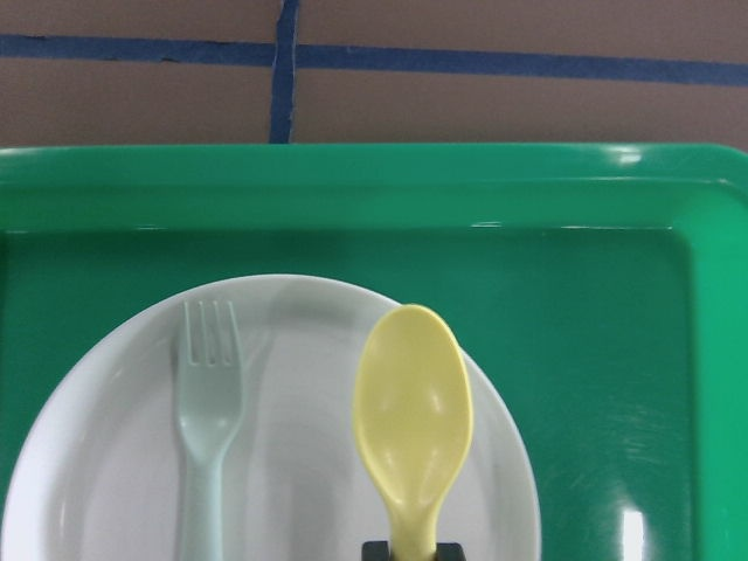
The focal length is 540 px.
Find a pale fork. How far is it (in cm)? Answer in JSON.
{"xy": [208, 357], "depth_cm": 19.3}
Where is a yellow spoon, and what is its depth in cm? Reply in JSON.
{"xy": [411, 394], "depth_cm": 15.5}
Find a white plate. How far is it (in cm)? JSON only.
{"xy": [95, 485], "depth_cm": 19.0}
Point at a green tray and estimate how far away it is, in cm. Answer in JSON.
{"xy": [582, 268], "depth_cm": 21.0}
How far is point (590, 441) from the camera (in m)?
0.205
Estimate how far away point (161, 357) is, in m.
0.192
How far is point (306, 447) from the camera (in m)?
0.197
